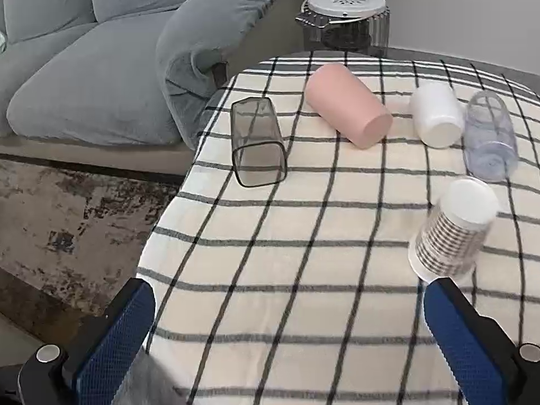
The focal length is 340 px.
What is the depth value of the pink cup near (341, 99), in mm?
I'd estimate 414mm.
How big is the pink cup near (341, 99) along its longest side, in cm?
It measures roughly 12.1cm.
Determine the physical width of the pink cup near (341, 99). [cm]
Somewhere near 6.8cm.
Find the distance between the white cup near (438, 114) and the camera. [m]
0.387m, roughly.
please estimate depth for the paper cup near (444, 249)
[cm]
Roughly 27.7cm.
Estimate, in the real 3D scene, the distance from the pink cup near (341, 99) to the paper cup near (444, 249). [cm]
Approximately 22.4cm.
